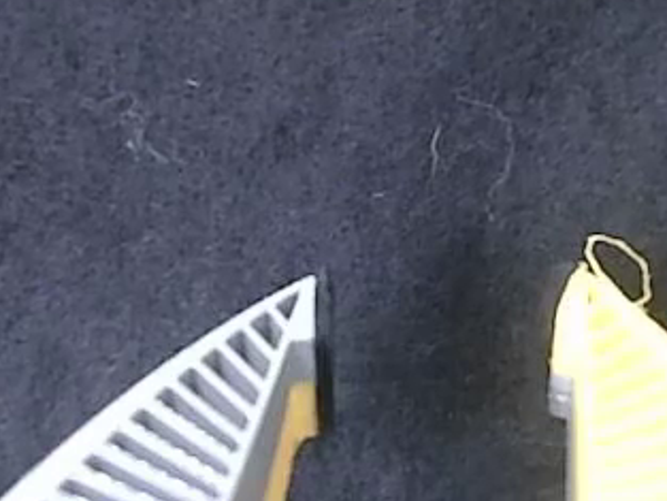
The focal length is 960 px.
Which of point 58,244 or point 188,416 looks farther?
point 58,244

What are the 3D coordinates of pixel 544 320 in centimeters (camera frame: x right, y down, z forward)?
(2.9, 1.0, 13.2)

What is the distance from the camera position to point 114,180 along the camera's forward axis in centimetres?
14.8

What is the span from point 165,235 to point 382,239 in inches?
1.29

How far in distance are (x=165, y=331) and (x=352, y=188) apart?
35 mm

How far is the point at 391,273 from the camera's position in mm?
137

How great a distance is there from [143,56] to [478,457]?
7.7 cm

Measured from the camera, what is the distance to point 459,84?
5.34 inches

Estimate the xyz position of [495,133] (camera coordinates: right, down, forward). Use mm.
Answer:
(23, -17, 134)

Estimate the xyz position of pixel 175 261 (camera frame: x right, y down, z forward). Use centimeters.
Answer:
(-2.3, 0.1, 14.5)

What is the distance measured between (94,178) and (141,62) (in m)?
0.019

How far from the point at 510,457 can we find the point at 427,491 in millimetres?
12

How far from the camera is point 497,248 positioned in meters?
0.134

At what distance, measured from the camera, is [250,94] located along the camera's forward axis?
0.469 ft

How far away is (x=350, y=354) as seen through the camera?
0.138 metres

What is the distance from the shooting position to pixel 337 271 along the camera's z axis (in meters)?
0.139

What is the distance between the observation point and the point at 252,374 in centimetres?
11.6

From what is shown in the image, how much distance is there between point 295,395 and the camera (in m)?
0.120

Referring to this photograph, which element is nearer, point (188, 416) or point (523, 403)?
point (188, 416)

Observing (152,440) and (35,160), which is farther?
(35,160)
